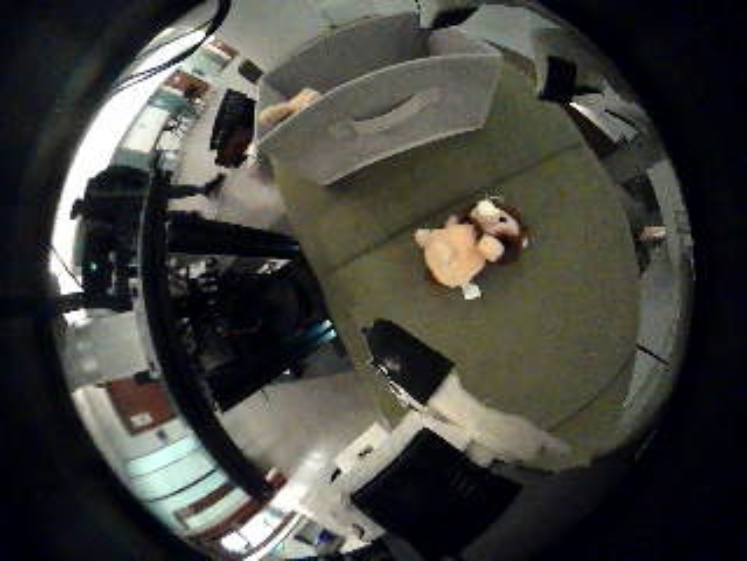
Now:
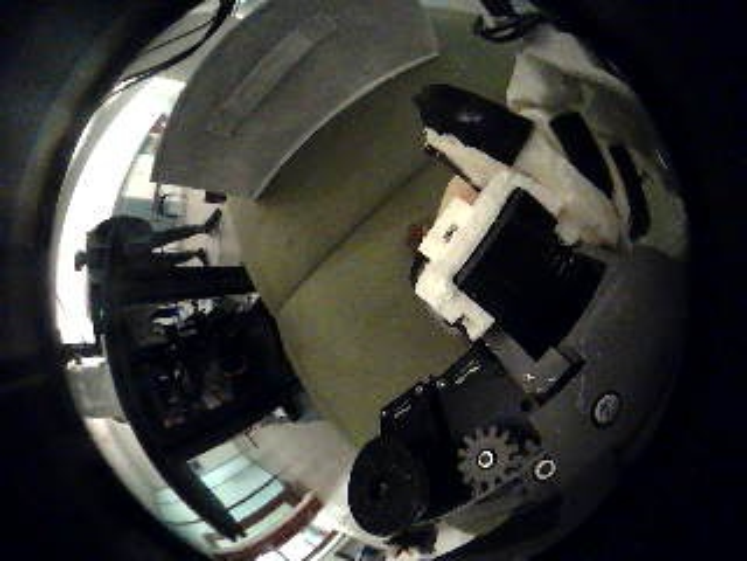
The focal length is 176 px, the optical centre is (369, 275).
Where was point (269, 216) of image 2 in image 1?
[336, 203]
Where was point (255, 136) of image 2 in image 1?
[351, 146]
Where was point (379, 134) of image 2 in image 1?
[432, 176]
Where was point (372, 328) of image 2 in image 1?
[409, 288]
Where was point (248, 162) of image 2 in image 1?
[336, 160]
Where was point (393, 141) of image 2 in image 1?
[440, 184]
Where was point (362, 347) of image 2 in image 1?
[401, 299]
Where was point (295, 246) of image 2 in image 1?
[360, 230]
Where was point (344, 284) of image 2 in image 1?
[396, 260]
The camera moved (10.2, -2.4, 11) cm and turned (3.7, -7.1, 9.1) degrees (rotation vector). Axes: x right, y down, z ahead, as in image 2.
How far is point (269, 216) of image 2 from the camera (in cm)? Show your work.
Match in image 1: (336, 203)
Lens distortion: too large to triangulate
Estimated depth ≈ 22.5 cm
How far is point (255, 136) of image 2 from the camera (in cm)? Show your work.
Match in image 1: (351, 146)
Lens distortion: too large to triangulate
Estimated depth ≈ 14.2 cm
